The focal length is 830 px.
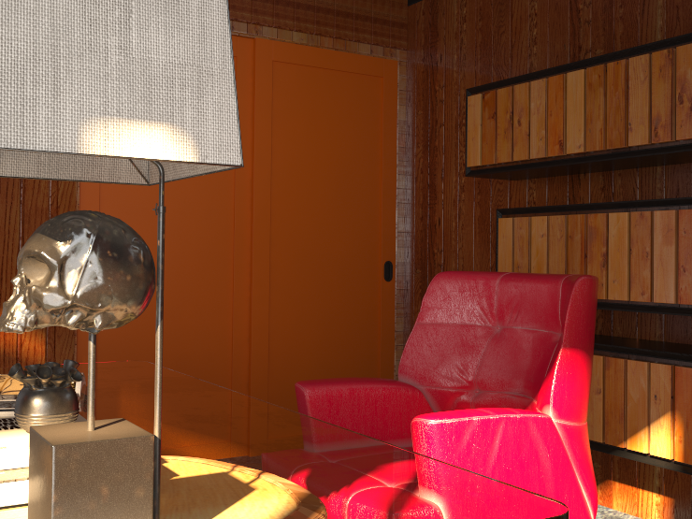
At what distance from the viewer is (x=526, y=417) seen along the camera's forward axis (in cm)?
187

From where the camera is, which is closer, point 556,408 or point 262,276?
point 556,408

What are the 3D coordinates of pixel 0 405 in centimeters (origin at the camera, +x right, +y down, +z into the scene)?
(-76, 32, 182)

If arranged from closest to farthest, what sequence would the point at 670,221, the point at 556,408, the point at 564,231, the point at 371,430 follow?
the point at 556,408 → the point at 371,430 → the point at 670,221 → the point at 564,231

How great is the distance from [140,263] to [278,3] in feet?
11.0

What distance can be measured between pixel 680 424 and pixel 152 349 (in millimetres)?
2252

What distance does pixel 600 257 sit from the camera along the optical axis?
3029 mm

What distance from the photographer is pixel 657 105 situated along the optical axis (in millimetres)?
2831

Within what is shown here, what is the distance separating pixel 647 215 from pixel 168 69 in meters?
2.32

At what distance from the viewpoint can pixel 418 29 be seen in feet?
14.6

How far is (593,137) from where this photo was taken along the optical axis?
3061 millimetres

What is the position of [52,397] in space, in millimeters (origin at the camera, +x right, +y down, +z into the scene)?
(-462, 218, 1296)

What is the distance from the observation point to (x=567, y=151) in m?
3.16

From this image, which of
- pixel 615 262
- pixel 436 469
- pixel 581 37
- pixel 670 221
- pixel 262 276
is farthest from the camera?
pixel 262 276

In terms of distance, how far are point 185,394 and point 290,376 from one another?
6.81 ft

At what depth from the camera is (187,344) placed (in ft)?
12.8

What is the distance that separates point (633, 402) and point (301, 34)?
2407 mm

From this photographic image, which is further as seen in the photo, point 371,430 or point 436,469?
point 371,430

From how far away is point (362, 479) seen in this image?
1342 millimetres

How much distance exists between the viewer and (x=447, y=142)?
4.25m

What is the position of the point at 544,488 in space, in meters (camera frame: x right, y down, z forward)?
(0.45, 0.52, 1.90)

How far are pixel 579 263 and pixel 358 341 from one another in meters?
1.58

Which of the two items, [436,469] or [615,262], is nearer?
[436,469]
